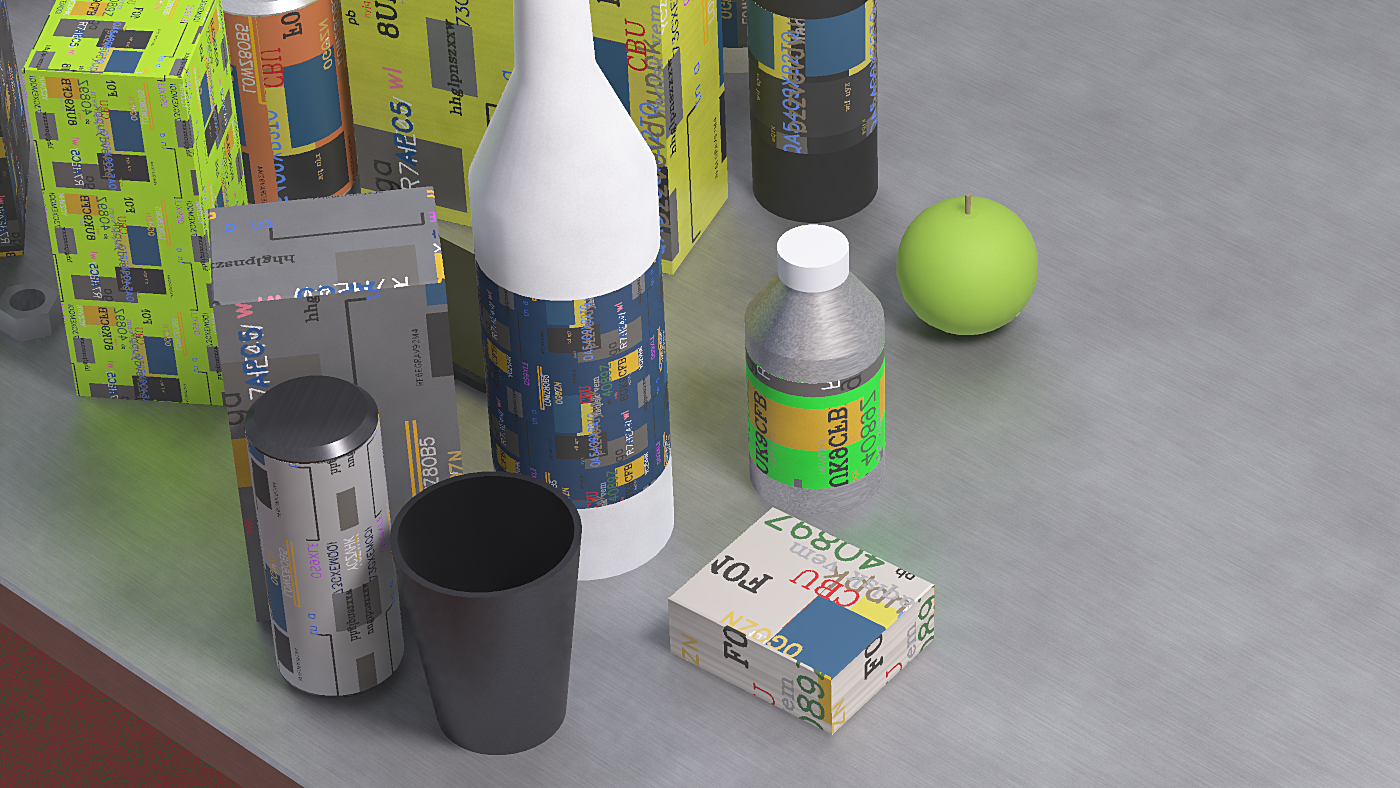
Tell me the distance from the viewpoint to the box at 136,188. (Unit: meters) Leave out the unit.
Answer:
1.73
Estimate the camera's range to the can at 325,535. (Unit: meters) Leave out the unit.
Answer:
1.59
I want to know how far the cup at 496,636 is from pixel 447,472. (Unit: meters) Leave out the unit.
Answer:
0.10
